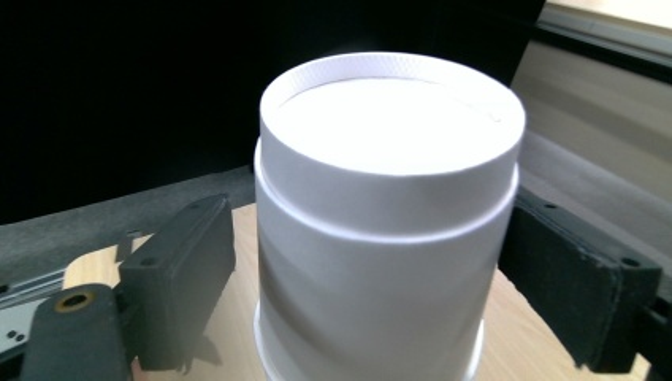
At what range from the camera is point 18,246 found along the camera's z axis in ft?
4.42

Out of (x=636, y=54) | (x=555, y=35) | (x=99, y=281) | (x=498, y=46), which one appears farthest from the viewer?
(x=498, y=46)

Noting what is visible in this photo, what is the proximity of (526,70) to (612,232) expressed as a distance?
0.74 m

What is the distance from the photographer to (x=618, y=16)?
3.537 ft

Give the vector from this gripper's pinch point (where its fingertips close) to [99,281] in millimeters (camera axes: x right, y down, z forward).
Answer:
(-325, 116, 345)

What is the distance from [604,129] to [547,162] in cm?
51.0

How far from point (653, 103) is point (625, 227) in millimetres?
528

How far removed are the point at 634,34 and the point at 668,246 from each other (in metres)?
0.78

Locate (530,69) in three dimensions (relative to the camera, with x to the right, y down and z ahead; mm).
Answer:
(806, -500, 1416)

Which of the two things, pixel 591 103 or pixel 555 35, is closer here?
pixel 555 35

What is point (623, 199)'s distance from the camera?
1.51 metres

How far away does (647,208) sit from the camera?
142.7 centimetres

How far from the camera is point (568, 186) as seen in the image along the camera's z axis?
1584mm

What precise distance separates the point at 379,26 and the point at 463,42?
0.28 meters

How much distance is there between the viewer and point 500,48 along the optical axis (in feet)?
3.63

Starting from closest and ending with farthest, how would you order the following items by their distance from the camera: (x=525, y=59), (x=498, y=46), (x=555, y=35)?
(x=555, y=35)
(x=498, y=46)
(x=525, y=59)

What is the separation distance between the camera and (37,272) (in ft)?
4.13

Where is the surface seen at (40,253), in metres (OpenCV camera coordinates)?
(-1.143, 0.245, 1.325)

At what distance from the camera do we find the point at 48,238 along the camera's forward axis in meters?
1.38

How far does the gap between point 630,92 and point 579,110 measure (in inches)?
6.36

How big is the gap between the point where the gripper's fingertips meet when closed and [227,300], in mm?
367

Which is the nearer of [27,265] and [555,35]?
[555,35]

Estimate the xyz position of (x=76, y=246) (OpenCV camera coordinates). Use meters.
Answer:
(-1.021, 0.225, 1.351)

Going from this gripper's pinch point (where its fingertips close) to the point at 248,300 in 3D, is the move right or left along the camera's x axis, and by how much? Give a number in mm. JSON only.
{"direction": "left", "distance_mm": 116}

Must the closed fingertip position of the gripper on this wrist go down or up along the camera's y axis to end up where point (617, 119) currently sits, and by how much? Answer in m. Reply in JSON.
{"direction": "up", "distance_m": 0.252}

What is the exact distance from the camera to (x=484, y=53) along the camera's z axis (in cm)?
110.2

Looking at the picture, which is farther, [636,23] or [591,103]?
[591,103]
